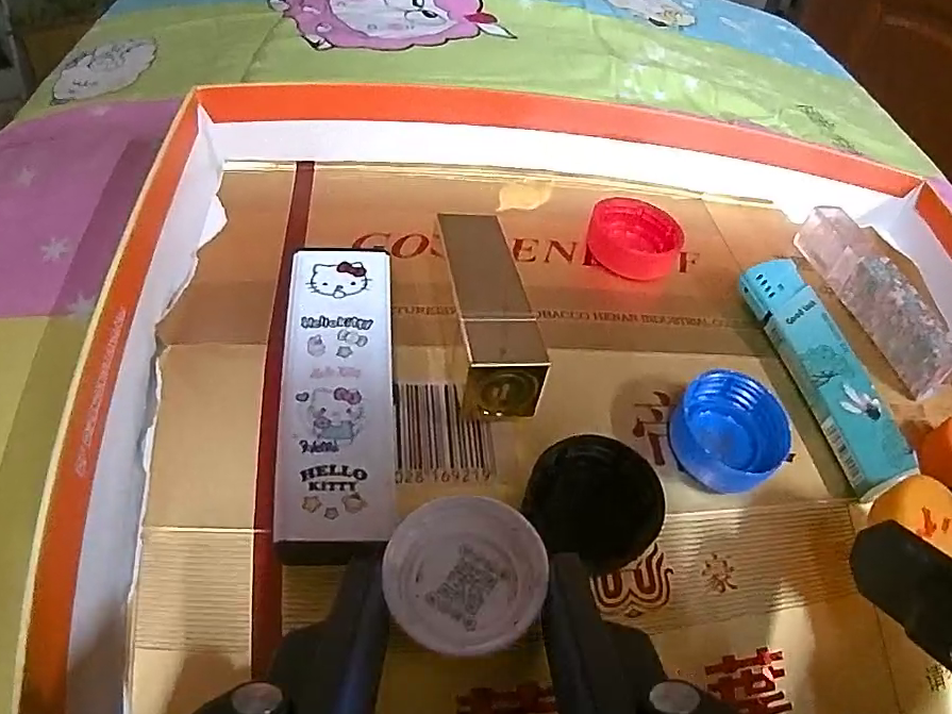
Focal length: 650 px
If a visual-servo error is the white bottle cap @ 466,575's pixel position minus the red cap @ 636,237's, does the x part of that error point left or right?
left
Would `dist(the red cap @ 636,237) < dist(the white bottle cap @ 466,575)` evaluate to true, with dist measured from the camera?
no
